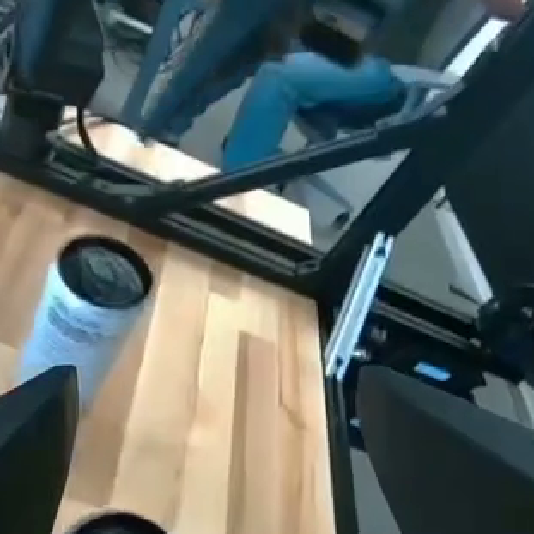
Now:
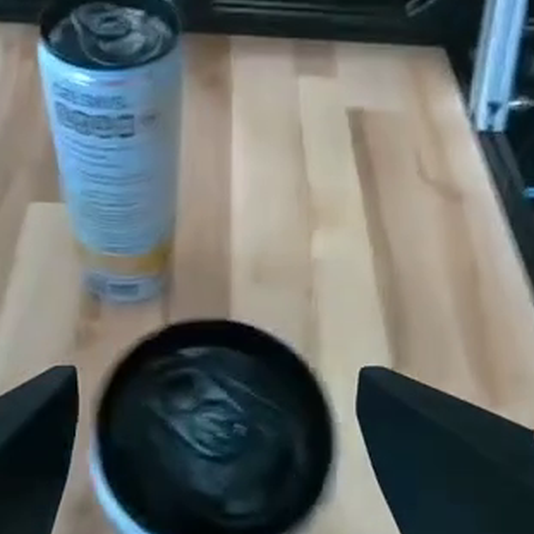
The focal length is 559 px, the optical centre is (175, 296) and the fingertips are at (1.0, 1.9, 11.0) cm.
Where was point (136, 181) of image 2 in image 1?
[84, 370]
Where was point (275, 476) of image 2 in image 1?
out of view
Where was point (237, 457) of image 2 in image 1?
out of view
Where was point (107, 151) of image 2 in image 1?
[72, 348]
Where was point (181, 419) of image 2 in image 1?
out of view
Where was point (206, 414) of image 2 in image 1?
out of view
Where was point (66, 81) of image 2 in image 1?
[63, 298]
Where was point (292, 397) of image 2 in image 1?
out of view
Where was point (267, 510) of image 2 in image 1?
out of view
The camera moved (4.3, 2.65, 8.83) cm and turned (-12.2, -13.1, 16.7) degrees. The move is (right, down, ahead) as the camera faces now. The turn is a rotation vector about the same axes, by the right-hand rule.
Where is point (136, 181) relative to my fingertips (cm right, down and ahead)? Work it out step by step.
Match in image 1: (84, 370)
Lens distortion: small
Without the rotation = (84, 370) rotated by (12.2, 13.1, -16.7) degrees = (219, 256)
Parallax in x = 219 − 136 = 83 px
Pixels from centre = 219 − 175 = 44 px
Depth = (focal length × move right − pixels from centre × move ahead) / parallax = (559 × 4.3 − 44 × 8.83) / 83 = (2403.7 − 388.52) / 83 = 2015.18 / 83 = 24.3 cm
Right of the camera = (x − centre x) × depth / focal length = (136 − 175) × 24.3 / 559 = -1.7 cm
Down from the camera = (y − centre y) × depth / focal length = (181 − 296) × 24.3 / 559 = -5.0 cm
From the fingertips = (right, down, depth) − fingertips = (-1.7, -5.0, 24.3) − (1.0, 1.9, 11.0) = (-2.7, -6.9, 13.3) cm
Would closing now pinch that exact spot? no
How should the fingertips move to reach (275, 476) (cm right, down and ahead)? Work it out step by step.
Match in image 1: out of view, so can't triangulate
Estimated depth ≈ 11.9 cm
Right of the camera = (x − centre x) × depth / focal length = (275 − 175) × 11.9 / 559 = 2.1 cm
Down from the camera = (y − centre y) × depth / focal length = (476 − 296) × 11.9 / 559 = 3.8 cm
From the fingertips = (right, down, depth) − fingertips = (2.1, 3.8, 11.9) − (1.0, 1.9, 11.0) = (1.1, 1.9, 0.9) cm
Would closing now pinch that exact spot? no
